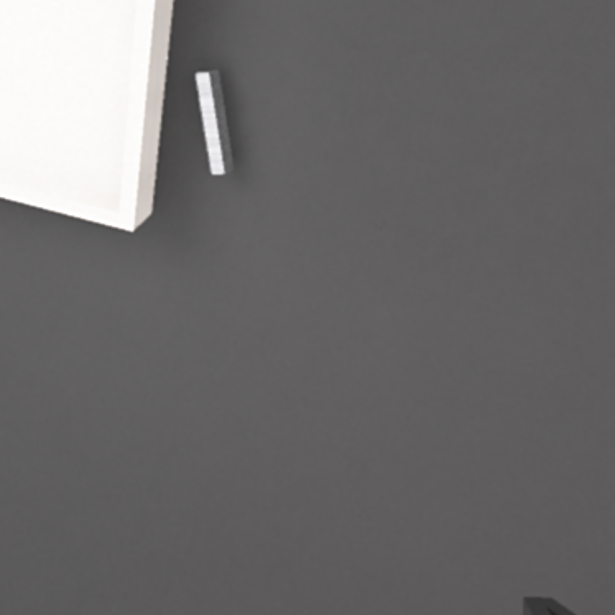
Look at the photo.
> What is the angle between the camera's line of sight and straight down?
~31°
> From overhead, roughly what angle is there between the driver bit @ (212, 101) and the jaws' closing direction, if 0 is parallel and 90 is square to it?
~83°
